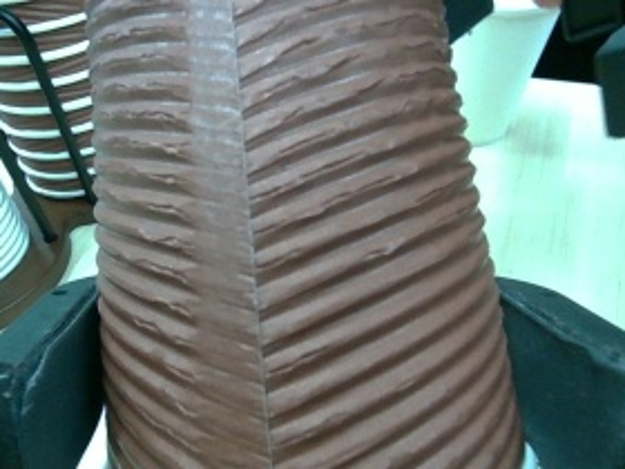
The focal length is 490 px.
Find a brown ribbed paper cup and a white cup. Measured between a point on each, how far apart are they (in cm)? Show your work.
Brown ribbed paper cup: pixel (313, 418), depth ≈ 5.9 cm
White cup: pixel (498, 50), depth ≈ 27.4 cm
Difference across the image ≈ 19.4 cm
Depth difference = 27.4 − 5.9 = 21.5 cm
Total distance = √(difference across the image² + depth difference²) = √(19.4² + 21.5²) = 29.0 cm
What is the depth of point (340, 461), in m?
0.059
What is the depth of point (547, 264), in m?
0.248
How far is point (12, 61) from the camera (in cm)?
24.1
